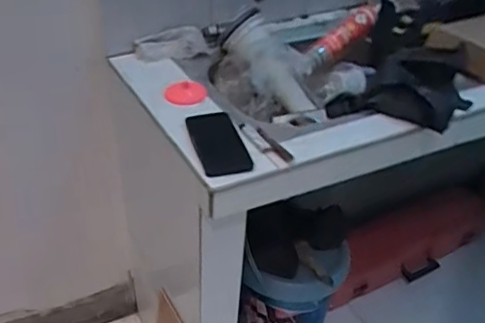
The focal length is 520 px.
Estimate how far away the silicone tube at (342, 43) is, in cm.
123.0
